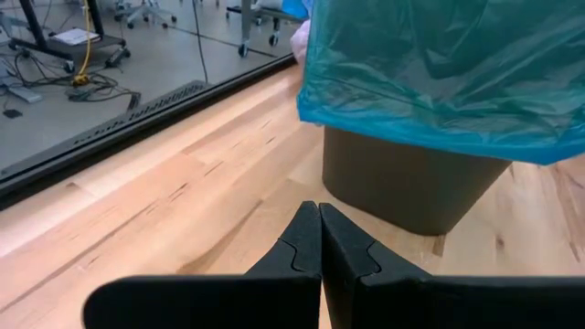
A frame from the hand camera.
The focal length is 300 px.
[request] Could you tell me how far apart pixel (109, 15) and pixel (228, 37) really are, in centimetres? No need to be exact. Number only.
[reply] 156
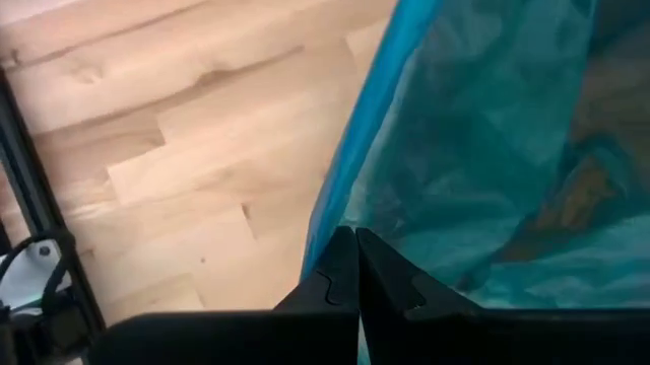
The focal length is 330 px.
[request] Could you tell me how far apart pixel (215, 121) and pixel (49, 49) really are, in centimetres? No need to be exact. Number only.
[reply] 19
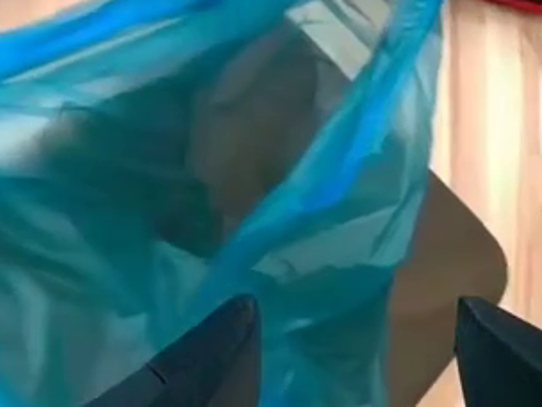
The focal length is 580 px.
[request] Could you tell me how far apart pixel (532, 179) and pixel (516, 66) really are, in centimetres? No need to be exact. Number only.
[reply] 12
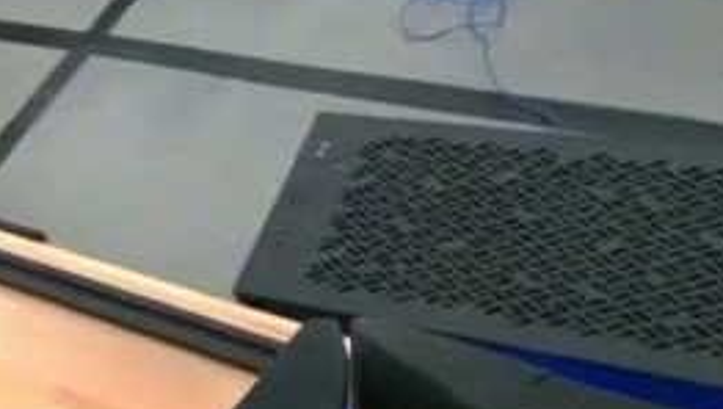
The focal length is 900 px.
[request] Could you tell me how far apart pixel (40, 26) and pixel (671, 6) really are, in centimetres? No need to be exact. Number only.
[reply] 150
